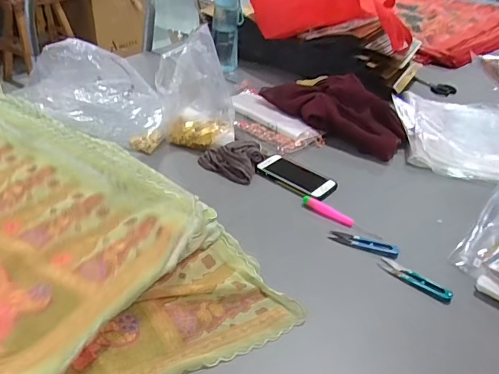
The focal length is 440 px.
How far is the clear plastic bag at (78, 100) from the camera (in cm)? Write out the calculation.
Edges: (34, 62), (164, 122)
Actual size across the view ≈ 28.1 cm
Size in pixels = √((164 - 34)² + (122 - 62)²) = 143 px
Depth = focal length · actual size / size in pixels = 440 · 28.1 / 143 = 86.5 cm
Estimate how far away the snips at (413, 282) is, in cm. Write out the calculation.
Edges: (381, 262), (452, 299)
Actual size across the view ≈ 11.0 cm
Size in pixels = √((452 - 381)² + (299 - 262)²) = 80 px
Depth = focal length · actual size / size in pixels = 440 · 11.0 / 80 = 60.5 cm
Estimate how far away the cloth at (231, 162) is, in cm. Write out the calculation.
Edges: (197, 159), (263, 159)
Actual size across the view ≈ 11.6 cm
Size in pixels = 263 - 197 = 66 px
Depth = focal length · actual size / size in pixels = 440 · 11.6 / 66 = 77.3 cm
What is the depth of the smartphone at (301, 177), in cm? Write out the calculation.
Edges: (261, 161), (331, 193)
Actual size across the view ≈ 13.6 cm
Size in pixels = √((331 - 261)² + (193 - 161)²) = 77 px
Depth = focal length · actual size / size in pixels = 440 · 13.6 / 77 = 77.7 cm
